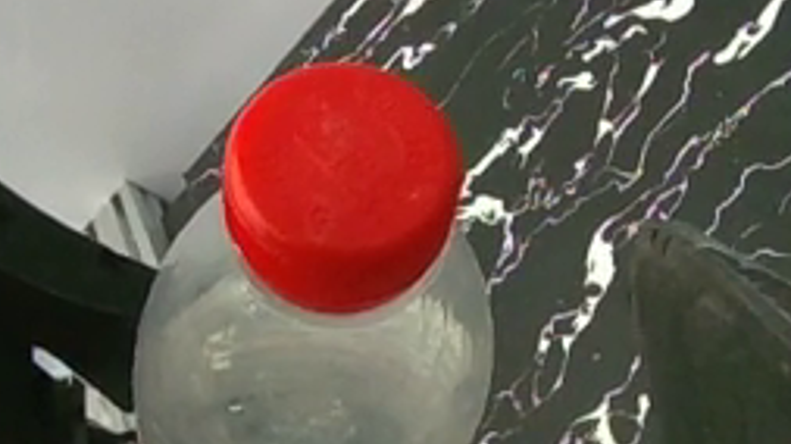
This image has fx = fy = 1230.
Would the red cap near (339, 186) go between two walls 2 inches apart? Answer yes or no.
Yes
